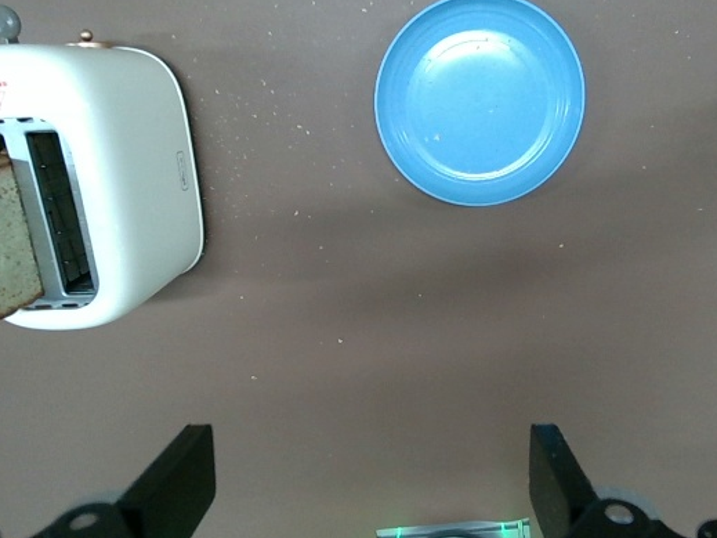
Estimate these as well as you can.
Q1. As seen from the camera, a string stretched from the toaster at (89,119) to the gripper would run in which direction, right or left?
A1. right

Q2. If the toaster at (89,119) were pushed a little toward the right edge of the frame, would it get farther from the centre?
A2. no

